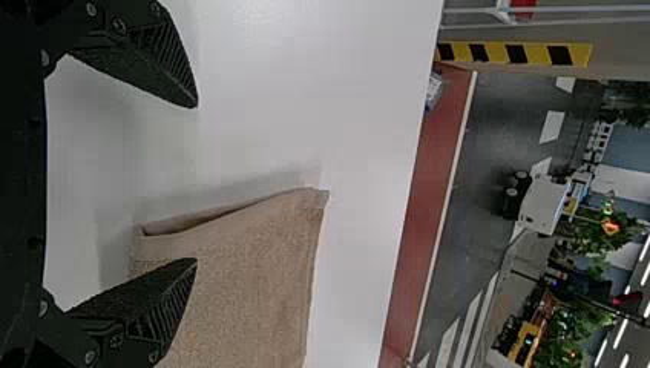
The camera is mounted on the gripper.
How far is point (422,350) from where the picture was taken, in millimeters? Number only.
3509
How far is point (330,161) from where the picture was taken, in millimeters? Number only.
327
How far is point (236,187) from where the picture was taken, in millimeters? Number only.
253
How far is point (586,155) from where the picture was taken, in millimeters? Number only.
10728
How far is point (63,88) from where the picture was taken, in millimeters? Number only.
159
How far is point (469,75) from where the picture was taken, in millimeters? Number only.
2595
